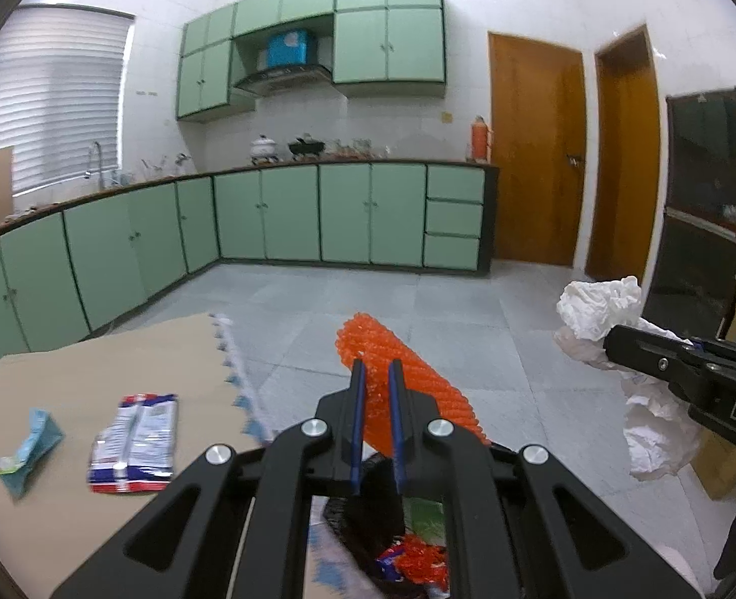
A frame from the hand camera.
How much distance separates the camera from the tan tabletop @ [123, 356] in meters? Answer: 0.33m
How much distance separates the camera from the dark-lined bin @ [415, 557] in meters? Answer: 0.38m
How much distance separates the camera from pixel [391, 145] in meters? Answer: 2.31m
